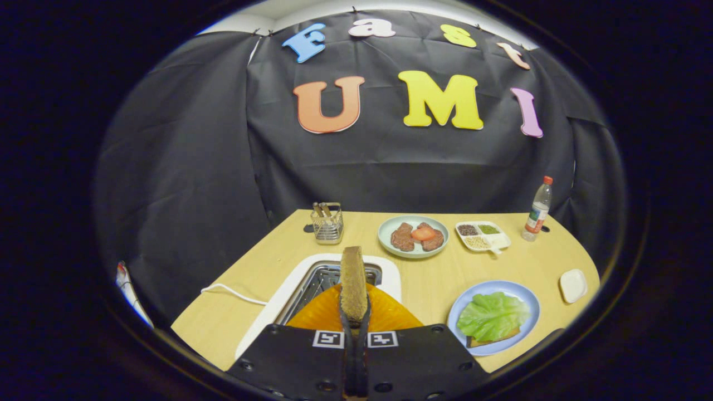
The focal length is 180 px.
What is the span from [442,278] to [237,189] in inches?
34.57

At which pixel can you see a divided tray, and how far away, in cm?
(482, 235), 44.1 cm

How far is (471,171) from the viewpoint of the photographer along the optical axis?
672 mm

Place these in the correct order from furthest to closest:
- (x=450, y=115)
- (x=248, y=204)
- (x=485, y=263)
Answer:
(x=248, y=204)
(x=450, y=115)
(x=485, y=263)

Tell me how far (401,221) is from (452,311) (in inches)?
15.28

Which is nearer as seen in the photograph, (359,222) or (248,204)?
(359,222)

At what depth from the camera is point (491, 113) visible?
1.779ft

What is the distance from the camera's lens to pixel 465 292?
0.810 ft

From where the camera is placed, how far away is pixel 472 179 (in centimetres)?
68.5

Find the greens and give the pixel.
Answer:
(493,315)

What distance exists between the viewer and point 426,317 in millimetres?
236

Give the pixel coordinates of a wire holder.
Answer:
(327, 225)

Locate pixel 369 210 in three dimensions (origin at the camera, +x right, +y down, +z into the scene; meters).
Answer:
(0.032, 0.033, 0.811)

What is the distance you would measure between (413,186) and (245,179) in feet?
2.570

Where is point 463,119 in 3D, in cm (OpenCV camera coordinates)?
(43.7, -41.6, 59.4)

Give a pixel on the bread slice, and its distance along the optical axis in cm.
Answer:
(352, 281), 10.8 cm

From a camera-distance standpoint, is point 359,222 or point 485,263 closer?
point 485,263

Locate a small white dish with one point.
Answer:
(572,285)

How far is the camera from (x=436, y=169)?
70.0cm

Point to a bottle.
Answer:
[538, 210]

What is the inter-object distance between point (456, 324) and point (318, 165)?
2.581 ft

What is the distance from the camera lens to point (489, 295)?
0.230 m

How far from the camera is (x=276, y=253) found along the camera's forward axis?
463 millimetres
